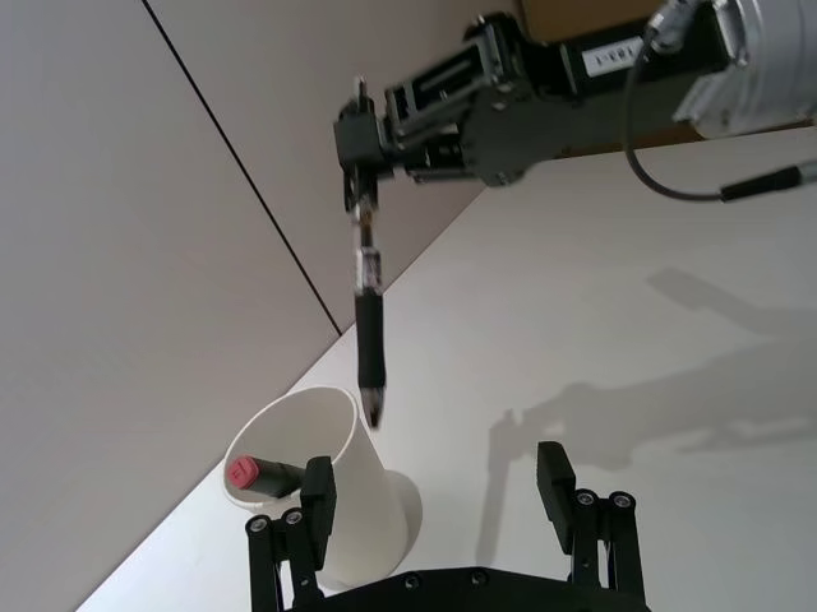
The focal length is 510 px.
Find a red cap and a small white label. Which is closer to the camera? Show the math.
Red cap: pixel (243, 472), depth ≈ 23.0 cm
Small white label: pixel (603, 60), depth ≈ 17.5 cm
Compare the depths: 17.5 < 23.0
Closer: small white label
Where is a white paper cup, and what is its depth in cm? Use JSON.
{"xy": [313, 421], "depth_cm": 32.2}
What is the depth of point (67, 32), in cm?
36.8
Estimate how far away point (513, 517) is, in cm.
32.3
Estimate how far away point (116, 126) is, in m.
0.396
